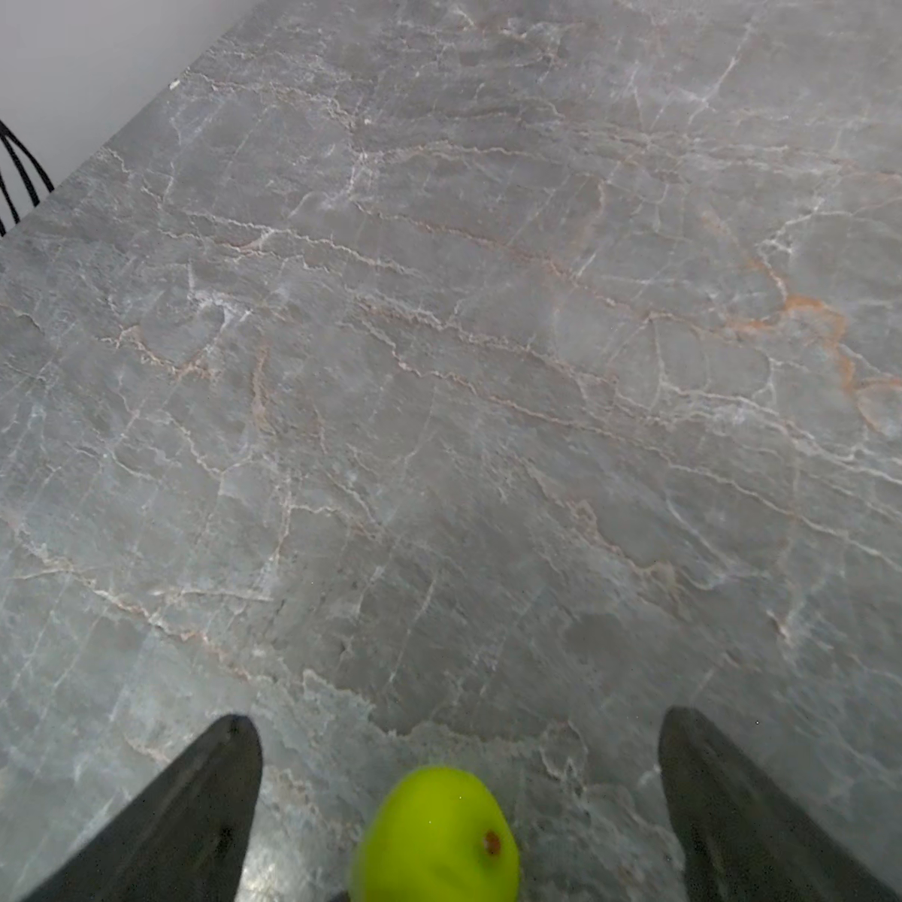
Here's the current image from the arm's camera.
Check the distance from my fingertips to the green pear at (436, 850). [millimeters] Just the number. 17
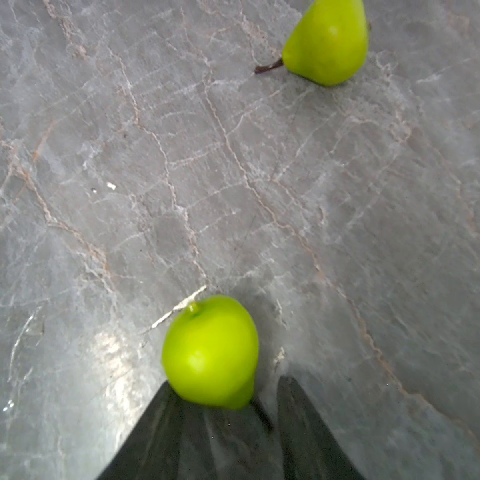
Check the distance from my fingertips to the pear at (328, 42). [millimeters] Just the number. 129
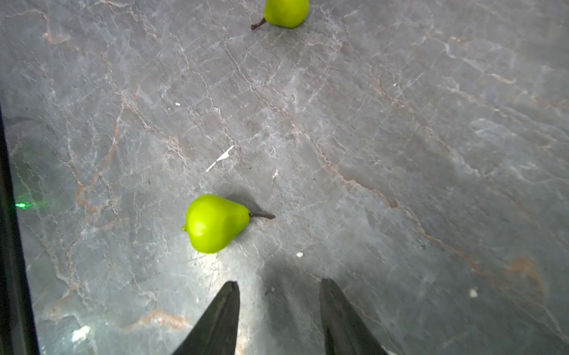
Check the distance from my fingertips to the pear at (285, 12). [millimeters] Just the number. 170
